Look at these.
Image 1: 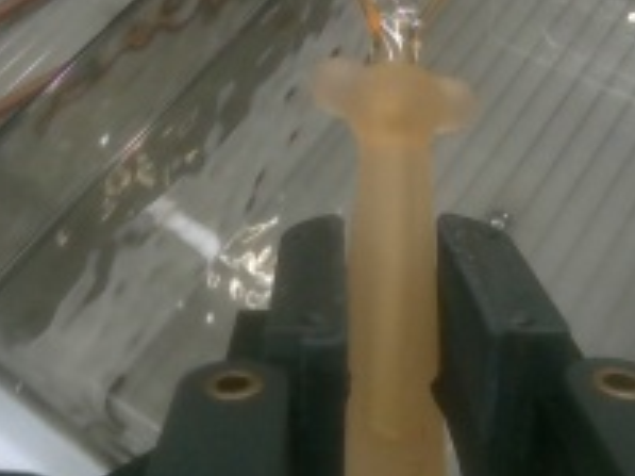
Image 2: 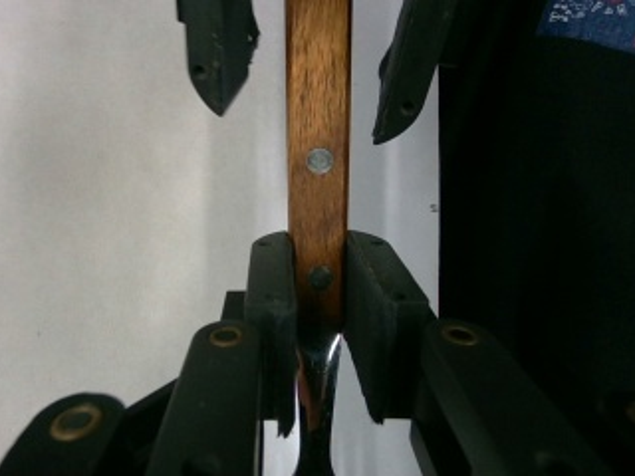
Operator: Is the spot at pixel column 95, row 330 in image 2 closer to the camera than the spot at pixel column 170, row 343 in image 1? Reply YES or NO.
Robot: YES
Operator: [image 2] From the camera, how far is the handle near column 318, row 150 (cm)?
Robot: 8.5
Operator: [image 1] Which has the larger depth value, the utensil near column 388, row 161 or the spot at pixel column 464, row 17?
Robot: spot at pixel column 464, row 17
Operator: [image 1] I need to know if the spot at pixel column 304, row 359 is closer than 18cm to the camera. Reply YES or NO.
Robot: YES
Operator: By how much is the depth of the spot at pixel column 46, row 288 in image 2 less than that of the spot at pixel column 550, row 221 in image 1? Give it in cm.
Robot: 8.6
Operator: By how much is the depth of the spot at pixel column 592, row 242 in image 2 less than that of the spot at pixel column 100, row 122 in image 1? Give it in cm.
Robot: 3.4
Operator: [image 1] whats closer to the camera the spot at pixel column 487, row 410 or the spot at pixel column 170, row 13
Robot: spot at pixel column 487, row 410
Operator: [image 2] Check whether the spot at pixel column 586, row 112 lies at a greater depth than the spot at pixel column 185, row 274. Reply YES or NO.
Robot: YES
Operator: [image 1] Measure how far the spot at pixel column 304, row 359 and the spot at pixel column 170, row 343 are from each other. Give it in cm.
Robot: 16.7
